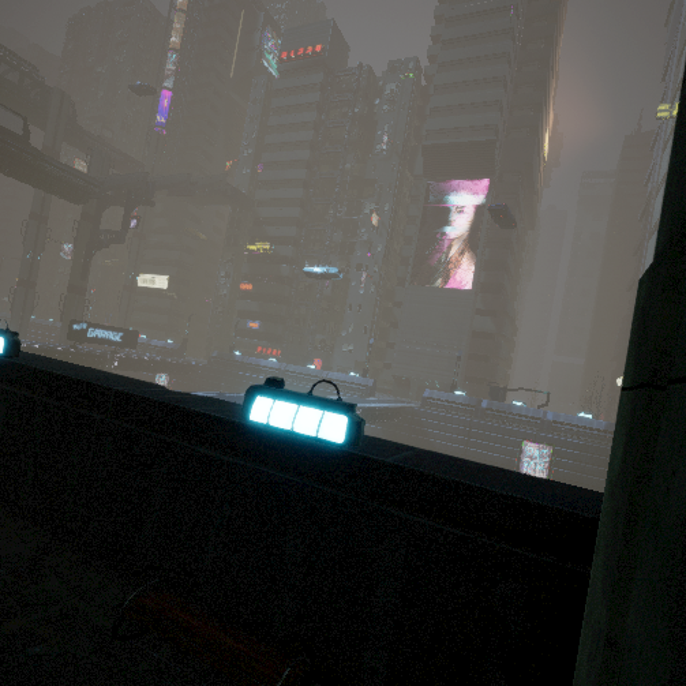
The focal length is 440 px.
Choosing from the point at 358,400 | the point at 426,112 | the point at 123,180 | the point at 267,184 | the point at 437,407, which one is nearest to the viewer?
the point at 358,400

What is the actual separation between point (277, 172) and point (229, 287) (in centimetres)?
1978

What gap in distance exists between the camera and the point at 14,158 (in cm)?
4202

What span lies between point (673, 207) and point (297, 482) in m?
3.37

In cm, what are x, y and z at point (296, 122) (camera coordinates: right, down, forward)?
(-728, -3434, 6932)

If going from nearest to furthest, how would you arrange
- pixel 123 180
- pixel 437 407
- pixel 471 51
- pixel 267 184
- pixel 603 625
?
pixel 603 625, pixel 437 407, pixel 123 180, pixel 471 51, pixel 267 184

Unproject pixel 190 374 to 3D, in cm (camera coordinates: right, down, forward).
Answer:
(-2093, 433, 5926)

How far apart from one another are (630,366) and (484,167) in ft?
200

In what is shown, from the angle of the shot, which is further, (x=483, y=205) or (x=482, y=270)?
(x=483, y=205)

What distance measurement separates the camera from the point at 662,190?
5641cm

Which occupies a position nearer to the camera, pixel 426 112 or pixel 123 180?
pixel 123 180

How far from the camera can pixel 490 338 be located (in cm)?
5770

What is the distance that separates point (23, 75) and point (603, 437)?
79117mm

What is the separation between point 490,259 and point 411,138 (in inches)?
1063

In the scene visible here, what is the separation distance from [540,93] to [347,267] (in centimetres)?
3371

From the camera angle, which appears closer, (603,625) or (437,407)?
(603,625)

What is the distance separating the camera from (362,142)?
6954 centimetres

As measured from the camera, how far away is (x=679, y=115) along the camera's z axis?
251 centimetres

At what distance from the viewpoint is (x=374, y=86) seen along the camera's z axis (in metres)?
70.8

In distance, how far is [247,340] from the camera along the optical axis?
224 feet

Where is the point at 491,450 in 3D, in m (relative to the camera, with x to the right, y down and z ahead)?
(14.39, 10.48, 42.18)

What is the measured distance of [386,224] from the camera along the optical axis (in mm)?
63893

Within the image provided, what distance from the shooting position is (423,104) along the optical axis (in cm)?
6780
